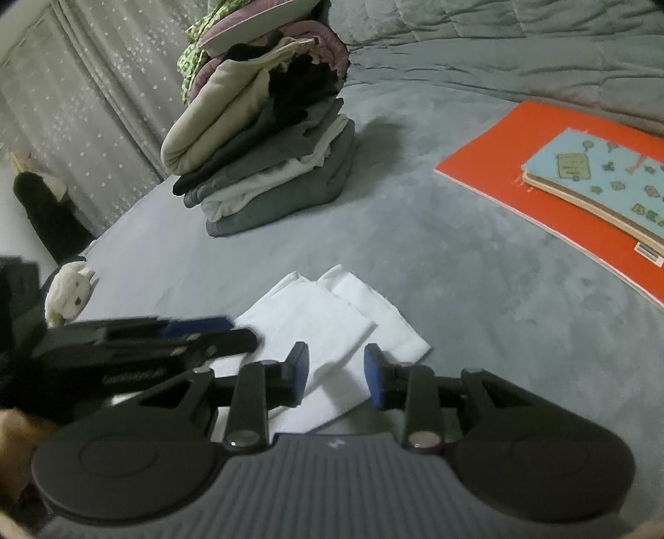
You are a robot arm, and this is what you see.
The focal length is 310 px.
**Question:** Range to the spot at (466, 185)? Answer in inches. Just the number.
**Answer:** 9

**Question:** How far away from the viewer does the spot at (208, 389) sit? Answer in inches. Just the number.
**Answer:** 3

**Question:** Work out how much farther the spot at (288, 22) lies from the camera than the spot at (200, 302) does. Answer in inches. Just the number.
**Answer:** 15

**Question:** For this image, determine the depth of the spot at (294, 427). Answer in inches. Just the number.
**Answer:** 6

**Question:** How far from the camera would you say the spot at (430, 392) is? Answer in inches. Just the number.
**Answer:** 3

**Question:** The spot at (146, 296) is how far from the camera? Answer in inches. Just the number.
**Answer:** 16

